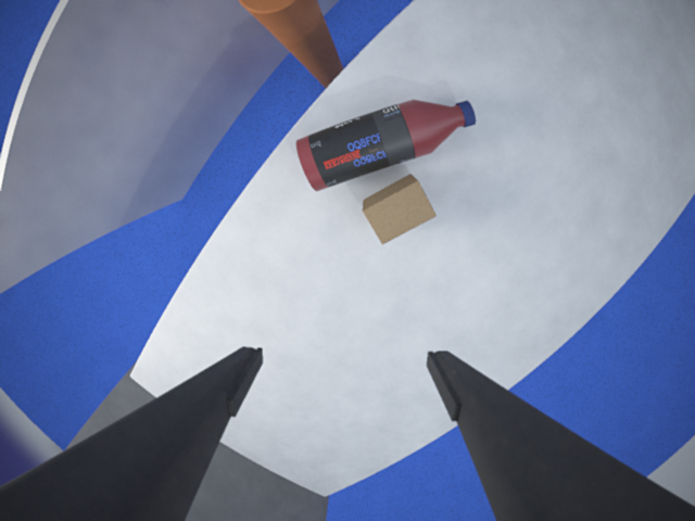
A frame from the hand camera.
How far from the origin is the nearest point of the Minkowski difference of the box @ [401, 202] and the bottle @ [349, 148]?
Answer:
20 mm
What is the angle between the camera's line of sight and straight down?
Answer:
22 degrees
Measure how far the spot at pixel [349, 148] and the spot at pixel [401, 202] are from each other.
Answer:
79 mm
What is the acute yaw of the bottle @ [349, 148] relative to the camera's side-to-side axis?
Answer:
20 degrees
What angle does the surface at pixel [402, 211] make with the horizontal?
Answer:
0 degrees
